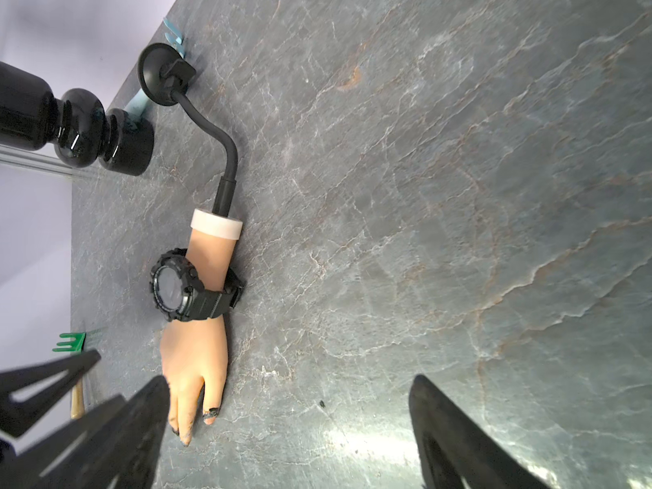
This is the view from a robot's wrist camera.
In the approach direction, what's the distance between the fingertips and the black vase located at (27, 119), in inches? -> 11.7 inches.
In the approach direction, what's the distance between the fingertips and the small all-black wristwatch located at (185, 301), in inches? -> 5.0 inches.
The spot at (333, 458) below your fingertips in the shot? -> Yes.
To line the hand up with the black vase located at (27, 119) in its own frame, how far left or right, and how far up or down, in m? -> Left: 0.323 meters, then up: 0.059 meters.
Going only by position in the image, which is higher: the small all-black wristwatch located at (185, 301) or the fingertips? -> The small all-black wristwatch located at (185, 301).
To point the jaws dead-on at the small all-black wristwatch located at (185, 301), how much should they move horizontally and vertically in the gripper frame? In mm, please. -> Left: 89 millimeters, then down: 63 millimeters.
